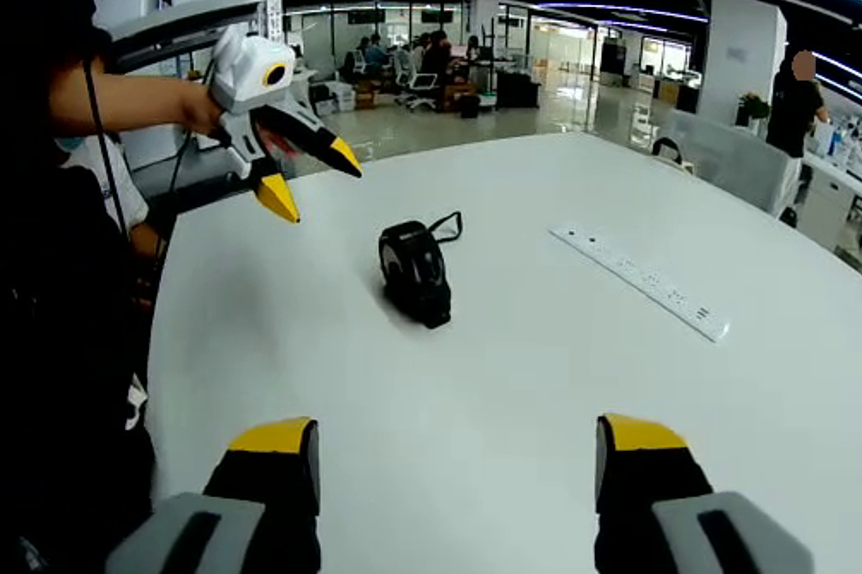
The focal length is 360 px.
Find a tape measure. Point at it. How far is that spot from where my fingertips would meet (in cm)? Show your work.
Where the fingertips would meet: pixel (471, 415), depth ~ 12.5 cm
Tape measure: pixel (415, 269), depth ~ 34.3 cm
Forward = object depth - fingertip depth = 34.3 - 12.5 = 21.8 cm
Right of the fingertips ~ -4.7 cm
Down from the fingertips ~ -4.3 cm
Straight-line distance = sqrt(forward**2 + right**2 + down**2) = sqrt(21.8**2 + (-4.7)**2 + (-4.3)**2) = 22.7 cm
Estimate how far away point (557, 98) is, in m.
5.213
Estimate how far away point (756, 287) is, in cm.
41.9
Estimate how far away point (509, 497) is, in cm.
21.3
